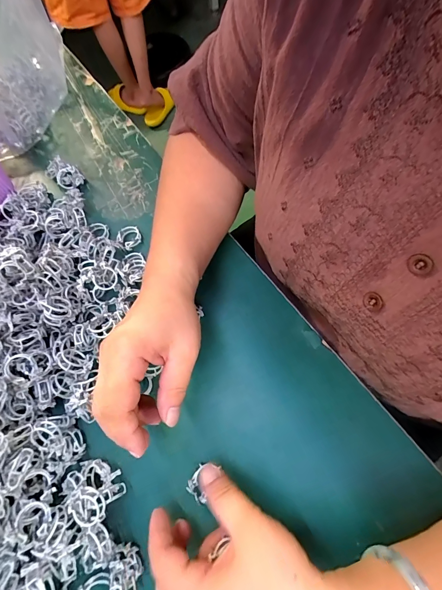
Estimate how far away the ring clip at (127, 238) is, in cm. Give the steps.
Edges: (116, 238), (142, 238)
Actual span ~ 3.0 cm
Span in pixels = 142 - 116 = 26 px
Focal length ~ 300 px
Depth = focal length * actual span / span in pixels = 300 * 3.0 / 26 = 34.6 cm
